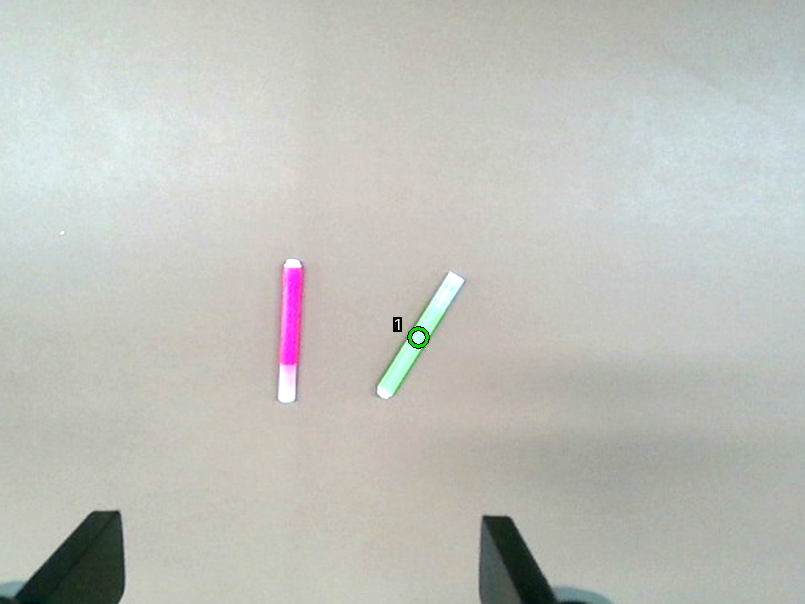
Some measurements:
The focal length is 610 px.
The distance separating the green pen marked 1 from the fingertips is 40.5 centimeters.
